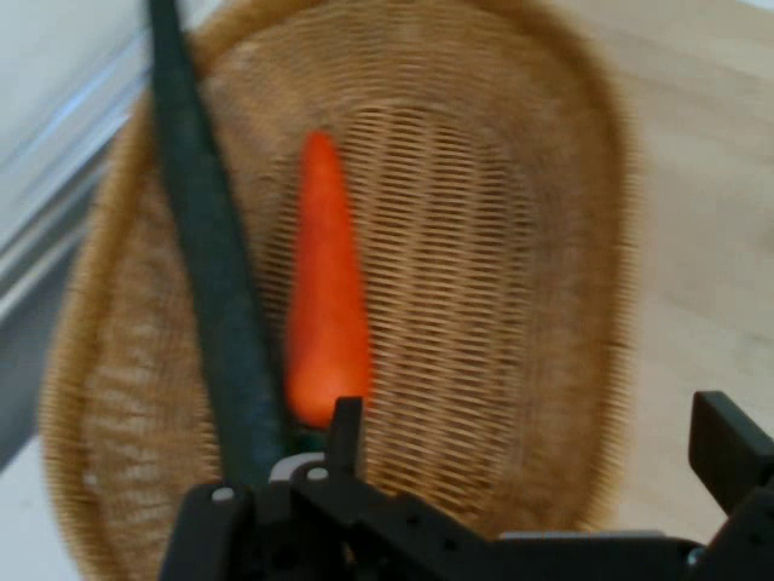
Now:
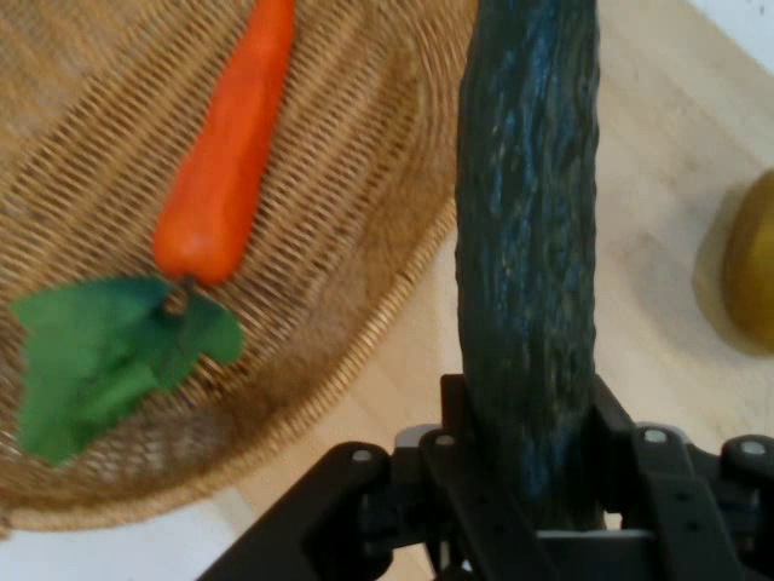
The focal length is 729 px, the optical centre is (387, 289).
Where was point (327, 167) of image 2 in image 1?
[470, 270]
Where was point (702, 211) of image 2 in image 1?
out of view
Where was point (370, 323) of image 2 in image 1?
[610, 400]
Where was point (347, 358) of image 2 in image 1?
[607, 441]
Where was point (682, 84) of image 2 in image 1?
[750, 67]
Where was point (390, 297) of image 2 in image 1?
[615, 369]
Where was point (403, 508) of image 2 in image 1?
moved
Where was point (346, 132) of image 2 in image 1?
[472, 233]
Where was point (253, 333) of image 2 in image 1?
[475, 446]
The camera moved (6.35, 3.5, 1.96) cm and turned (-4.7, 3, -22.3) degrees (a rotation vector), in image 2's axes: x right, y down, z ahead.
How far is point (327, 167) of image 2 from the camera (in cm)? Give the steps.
Same point in image 1: (470, 270)
Lens distortion: small
Without the rotation = (470, 270) rotated by (4.7, -3, 22.3) degrees = (445, 237)
Disparity in x = 445 − 327 = 118 px
Pixels from centre = 445 − 387 = 58 px
Depth = (focal length × move right − pixels from centre × move ahead) / disparity = (729 × 6.35 − 58 × 1.96) / 118 = (4629.15 − 113.68) / 118 = 4515.47 / 118 = 38.3 cm
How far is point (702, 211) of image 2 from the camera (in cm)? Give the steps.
Same point in image 1: out of view, so can't triangulate
Depth ≈ 38.0 cm
